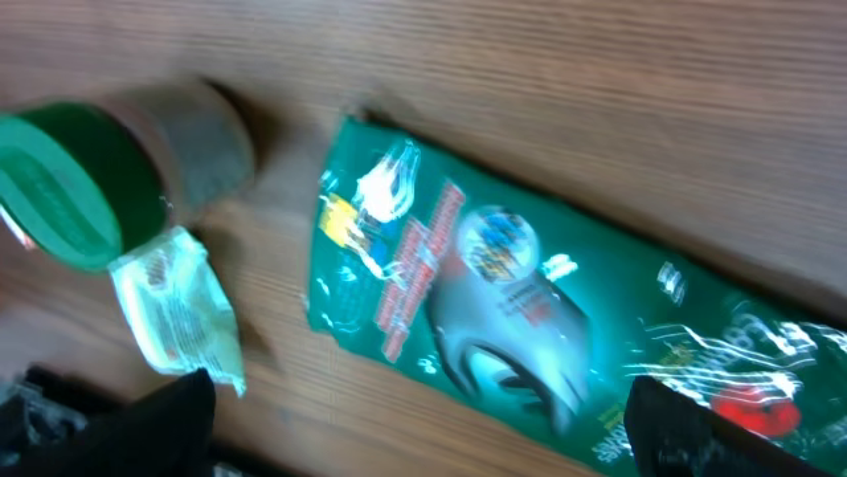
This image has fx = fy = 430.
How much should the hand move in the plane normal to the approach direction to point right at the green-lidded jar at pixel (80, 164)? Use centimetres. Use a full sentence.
The sideways and vertical offset from the gripper's axis to the green-lidded jar at pixel (80, 164) is 11.4 centimetres left and 3.4 centimetres up.
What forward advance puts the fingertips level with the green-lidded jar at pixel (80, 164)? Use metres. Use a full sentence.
Only counting the approach direction, the green-lidded jar at pixel (80, 164) is forward of the fingertip plane by 0.067 metres.
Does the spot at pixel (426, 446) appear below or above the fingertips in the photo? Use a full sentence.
In the photo, the spot at pixel (426, 446) is below the fingertips.
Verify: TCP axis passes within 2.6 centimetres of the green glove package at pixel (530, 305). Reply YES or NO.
NO
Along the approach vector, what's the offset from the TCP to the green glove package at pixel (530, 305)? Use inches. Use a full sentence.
Looking down the gripper's axis, the fingertips are behind the green glove package at pixel (530, 305) by 3.4 inches.
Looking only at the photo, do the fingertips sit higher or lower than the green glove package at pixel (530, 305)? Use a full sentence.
The fingertips are lower in the photo.
